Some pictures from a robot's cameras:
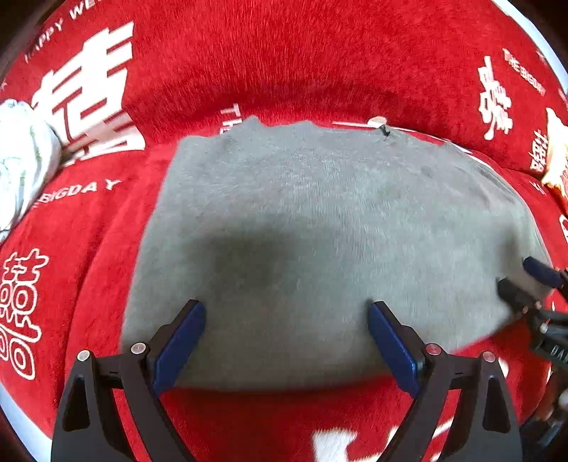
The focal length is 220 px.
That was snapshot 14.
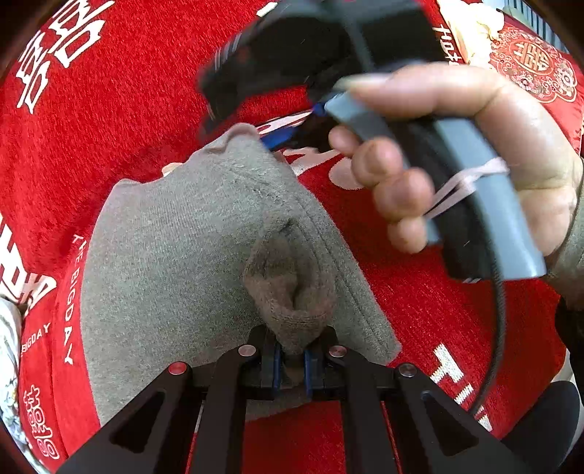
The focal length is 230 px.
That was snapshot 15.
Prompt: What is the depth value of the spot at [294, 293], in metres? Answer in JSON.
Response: {"estimate_m": 0.103}

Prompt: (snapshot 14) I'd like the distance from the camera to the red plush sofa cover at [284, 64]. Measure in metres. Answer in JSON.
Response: {"estimate_m": 0.229}

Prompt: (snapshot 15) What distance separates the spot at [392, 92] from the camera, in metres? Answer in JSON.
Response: {"estimate_m": 0.064}

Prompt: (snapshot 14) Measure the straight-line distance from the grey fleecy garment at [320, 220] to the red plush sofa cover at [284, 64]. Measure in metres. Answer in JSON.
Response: {"estimate_m": 0.251}

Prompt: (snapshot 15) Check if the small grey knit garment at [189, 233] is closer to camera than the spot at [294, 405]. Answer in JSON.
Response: {"estimate": false}

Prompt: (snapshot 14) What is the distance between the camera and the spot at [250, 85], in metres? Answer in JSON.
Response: {"estimate_m": 0.253}

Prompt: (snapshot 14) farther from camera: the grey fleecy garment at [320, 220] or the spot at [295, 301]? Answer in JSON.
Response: {"estimate": "grey fleecy garment at [320, 220]"}

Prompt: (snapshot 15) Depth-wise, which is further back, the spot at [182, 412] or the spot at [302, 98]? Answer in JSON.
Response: {"estimate": "spot at [302, 98]"}

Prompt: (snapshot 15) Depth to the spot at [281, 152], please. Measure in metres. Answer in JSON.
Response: {"estimate_m": 0.256}

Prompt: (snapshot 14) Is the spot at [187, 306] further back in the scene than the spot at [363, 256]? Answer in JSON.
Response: {"estimate": false}

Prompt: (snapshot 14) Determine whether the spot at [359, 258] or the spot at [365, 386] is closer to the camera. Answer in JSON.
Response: {"estimate": "spot at [365, 386]"}

